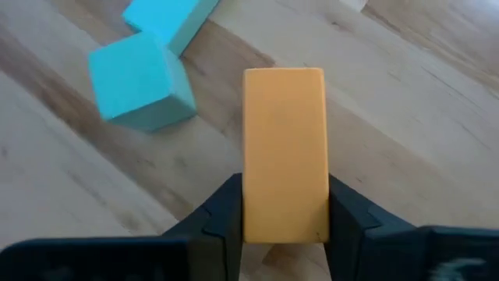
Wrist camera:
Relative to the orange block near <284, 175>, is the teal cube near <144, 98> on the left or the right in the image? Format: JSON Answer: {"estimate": "left"}
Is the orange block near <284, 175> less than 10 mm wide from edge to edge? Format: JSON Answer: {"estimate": false}
